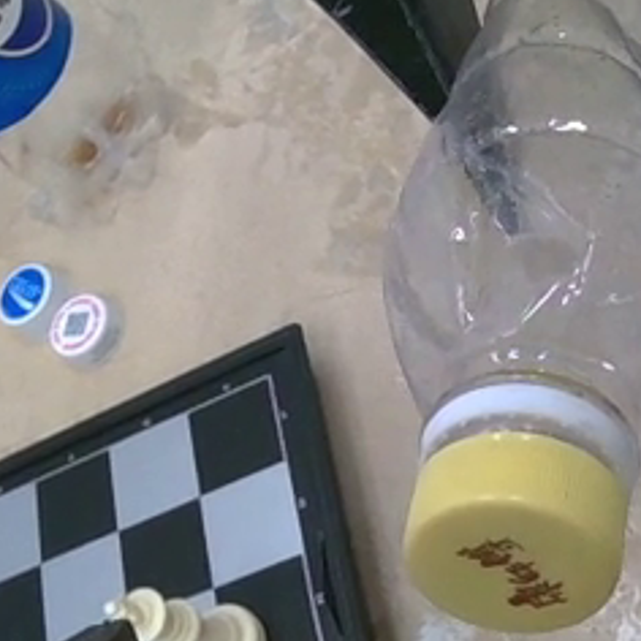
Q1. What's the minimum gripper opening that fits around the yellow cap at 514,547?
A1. 2.8cm.

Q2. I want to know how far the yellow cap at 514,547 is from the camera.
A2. 13.6cm.

